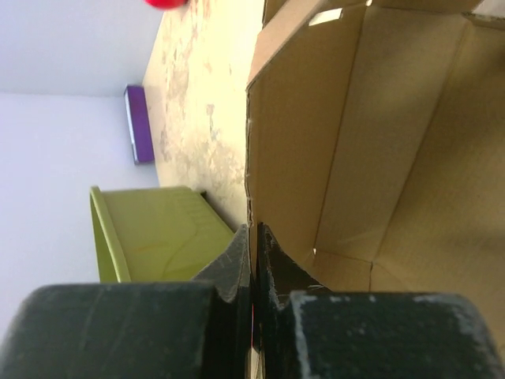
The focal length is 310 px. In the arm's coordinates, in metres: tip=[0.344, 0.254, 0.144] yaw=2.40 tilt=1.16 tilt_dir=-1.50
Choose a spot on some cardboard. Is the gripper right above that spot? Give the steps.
Cardboard: pixel (375, 173)
Where the gripper would land: (404, 204)
Offset right in the image ≈ -0.015 m
Offset up in the image ≈ 0.020 m
Image right, in the arm's axes = (cos(yaw), sin(yaw)) = (cos(2.40), sin(2.40)) = (-0.737, 0.675)
Image up, in the arm's axes = (-sin(yaw), cos(yaw)) = (-0.675, -0.737)
Move = offset right · image right + offset up · image up = -0.015 · (-0.737, 0.675) + 0.020 · (-0.675, -0.737) = (-0.002, -0.025) m
Target = tip + move = (0.344, 0.254) + (-0.002, -0.025) = (0.342, 0.229) m
Distance to move = √((-0.002)² + (-0.025)²) = 0.025 m
Lined up (within 0.02 m)? 0.025 ≥ 0.02, so no
